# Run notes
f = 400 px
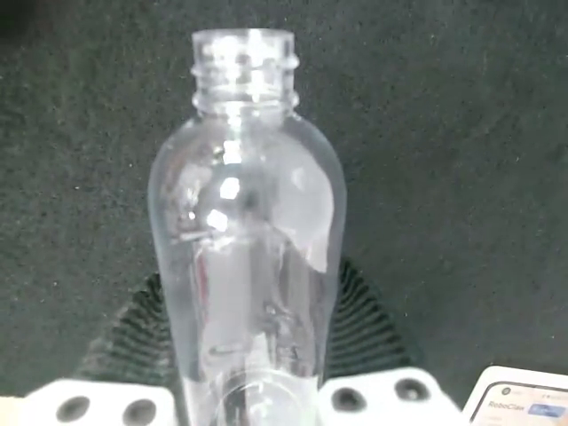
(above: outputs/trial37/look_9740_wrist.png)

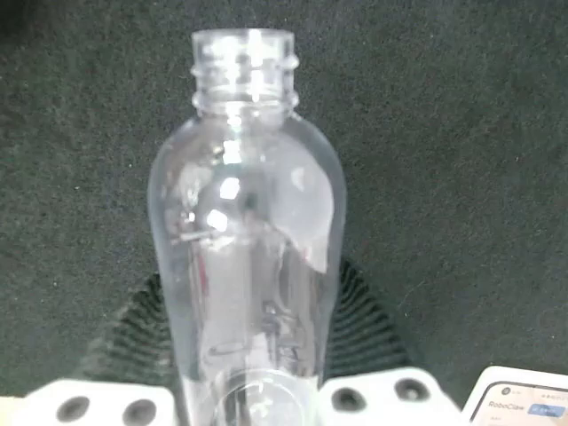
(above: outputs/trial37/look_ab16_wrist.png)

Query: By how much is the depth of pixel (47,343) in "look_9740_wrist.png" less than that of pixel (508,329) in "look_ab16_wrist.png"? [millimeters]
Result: 32 millimeters
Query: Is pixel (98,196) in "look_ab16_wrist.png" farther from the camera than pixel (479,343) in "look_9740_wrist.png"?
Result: no
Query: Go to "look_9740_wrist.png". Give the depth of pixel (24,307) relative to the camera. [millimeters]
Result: 195 millimeters
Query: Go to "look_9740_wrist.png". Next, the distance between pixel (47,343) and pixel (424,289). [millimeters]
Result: 194 millimeters
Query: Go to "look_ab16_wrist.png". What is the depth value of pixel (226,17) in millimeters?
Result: 173 millimeters
